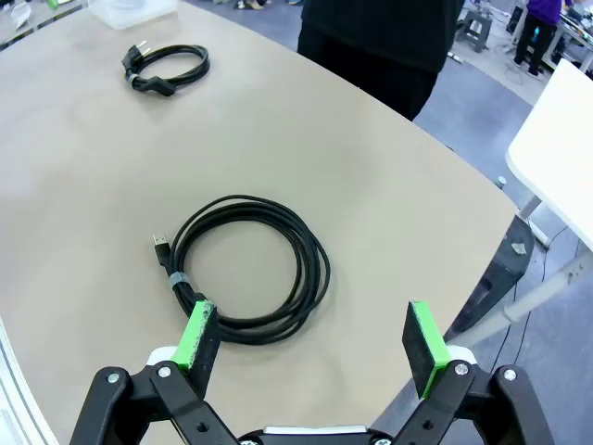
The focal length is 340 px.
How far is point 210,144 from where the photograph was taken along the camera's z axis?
409 mm

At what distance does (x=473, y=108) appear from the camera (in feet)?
6.89

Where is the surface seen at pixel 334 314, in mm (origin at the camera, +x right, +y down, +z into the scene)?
(34, 77, 307)

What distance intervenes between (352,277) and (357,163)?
0.16 m

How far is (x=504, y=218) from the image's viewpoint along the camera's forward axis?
15.64 inches

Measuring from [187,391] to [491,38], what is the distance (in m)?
4.63

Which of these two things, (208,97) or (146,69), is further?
(146,69)

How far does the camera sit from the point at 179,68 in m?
0.51

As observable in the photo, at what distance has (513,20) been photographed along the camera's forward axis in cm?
300.4

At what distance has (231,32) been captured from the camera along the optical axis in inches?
23.35

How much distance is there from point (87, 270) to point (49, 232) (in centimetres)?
8.3

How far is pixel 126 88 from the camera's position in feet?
1.53

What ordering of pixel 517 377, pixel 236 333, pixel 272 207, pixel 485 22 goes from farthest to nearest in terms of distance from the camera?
pixel 485 22, pixel 272 207, pixel 236 333, pixel 517 377

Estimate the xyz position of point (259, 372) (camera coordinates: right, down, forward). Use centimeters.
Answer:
(-3.2, 12.1, 27.1)

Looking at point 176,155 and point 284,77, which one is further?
point 284,77

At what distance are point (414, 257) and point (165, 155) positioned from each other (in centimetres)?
32.2

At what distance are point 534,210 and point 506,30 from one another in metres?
3.64

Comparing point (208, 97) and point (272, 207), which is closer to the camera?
point (272, 207)

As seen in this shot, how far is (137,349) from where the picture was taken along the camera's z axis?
0.27 m

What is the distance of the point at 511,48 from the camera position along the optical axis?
301.5 cm

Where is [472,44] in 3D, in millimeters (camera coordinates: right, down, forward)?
(1879, -2012, 2862)

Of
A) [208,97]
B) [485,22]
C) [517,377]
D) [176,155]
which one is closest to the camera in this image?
[517,377]

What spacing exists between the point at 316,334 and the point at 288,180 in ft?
0.59
